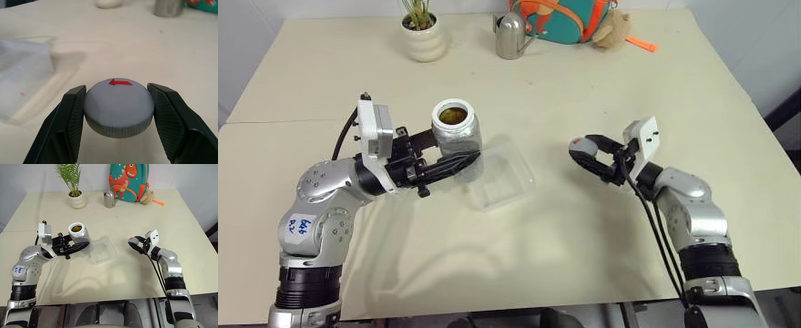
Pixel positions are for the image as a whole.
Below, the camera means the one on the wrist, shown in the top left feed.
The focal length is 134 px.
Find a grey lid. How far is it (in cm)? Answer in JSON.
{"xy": [118, 107], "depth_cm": 8.1}
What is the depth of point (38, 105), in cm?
16.9
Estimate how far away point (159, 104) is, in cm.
8.0
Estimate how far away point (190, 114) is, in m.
0.062
